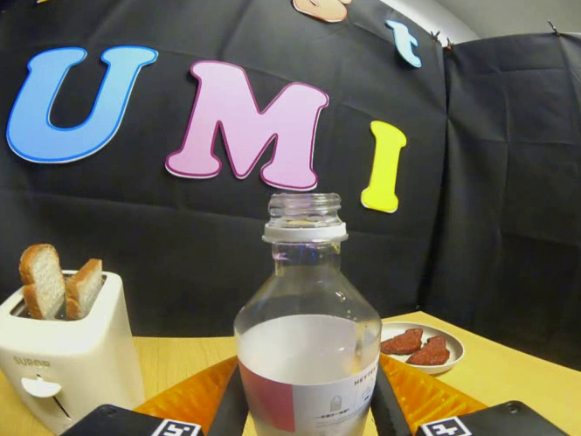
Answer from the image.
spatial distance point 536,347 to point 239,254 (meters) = 1.039
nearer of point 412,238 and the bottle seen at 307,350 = bottle seen at 307,350
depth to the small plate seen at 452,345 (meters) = 0.444
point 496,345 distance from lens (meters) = 0.463
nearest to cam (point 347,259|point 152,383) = point 152,383
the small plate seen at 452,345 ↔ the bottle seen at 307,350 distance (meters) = 0.525
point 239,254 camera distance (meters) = 0.577
